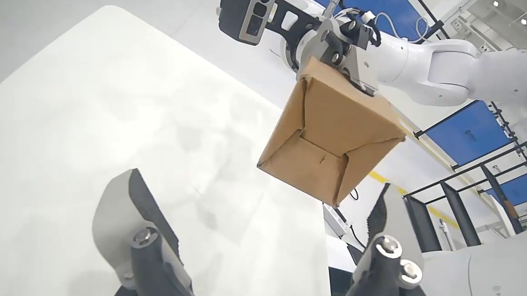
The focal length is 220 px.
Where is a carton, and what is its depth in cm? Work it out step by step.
Pixel: (329, 136)
Opposite edges: (283, 111), (379, 162)
Size in the image = √((379 − 283)² + (162 − 111)²) = 109 px
True size ≈ 7.8 cm
Depth = focal length × true size ÷ size in the image = 220 × 7.8 ÷ 109 = 15.7 cm
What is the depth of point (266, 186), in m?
0.447
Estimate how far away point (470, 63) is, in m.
0.336
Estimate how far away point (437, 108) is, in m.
3.258
